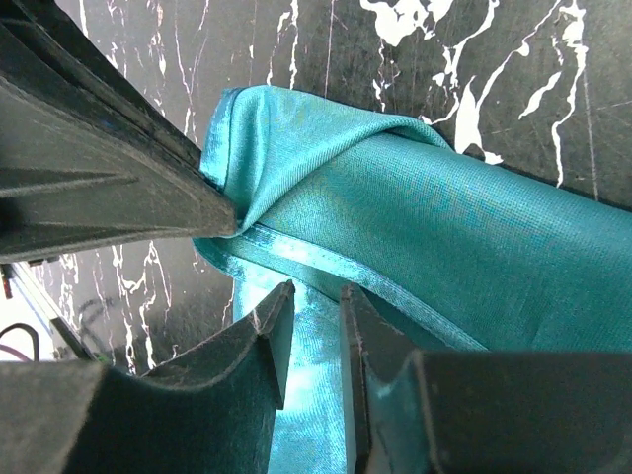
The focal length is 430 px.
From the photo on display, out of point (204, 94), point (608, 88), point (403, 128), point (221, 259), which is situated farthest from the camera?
point (204, 94)

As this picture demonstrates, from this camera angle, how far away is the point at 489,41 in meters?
0.10

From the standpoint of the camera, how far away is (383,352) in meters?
0.08

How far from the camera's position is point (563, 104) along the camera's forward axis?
9.4 centimetres

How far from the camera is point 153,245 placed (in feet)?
0.87

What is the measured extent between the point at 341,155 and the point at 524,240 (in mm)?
55

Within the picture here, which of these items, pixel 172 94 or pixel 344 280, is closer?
pixel 344 280

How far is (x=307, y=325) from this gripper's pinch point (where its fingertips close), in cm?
1.7

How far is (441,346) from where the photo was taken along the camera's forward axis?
0.403ft

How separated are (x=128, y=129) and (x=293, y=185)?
5.0cm

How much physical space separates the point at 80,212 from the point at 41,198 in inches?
0.44

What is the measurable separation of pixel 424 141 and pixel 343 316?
5.6 cm

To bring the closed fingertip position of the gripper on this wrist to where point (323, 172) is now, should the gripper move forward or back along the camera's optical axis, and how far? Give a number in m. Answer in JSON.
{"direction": "back", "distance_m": 0.019}

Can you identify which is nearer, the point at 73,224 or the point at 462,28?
the point at 462,28

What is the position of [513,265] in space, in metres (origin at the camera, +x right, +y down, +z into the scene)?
(0.047, 0.007, 0.100)

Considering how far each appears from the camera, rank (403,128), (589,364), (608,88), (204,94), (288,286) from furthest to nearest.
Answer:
(204,94) > (288,286) > (403,128) > (608,88) > (589,364)

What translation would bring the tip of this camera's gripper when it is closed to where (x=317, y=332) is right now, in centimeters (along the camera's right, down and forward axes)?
(0.1, 1.6, 0.9)

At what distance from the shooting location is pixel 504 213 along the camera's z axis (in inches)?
3.88

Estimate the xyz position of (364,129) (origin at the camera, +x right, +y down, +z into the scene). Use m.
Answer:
(0.014, -0.030, 0.118)

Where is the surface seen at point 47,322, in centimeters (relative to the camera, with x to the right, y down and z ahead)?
(-32.6, 10.4, 53.3)

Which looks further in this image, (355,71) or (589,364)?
(355,71)

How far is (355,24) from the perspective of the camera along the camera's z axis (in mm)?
128

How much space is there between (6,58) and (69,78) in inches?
0.68

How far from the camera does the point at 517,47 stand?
98 millimetres

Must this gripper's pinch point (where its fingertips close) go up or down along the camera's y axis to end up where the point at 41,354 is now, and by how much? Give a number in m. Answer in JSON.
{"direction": "down", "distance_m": 0.131}

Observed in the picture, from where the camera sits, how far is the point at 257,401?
0.307ft

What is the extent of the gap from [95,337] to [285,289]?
334 mm
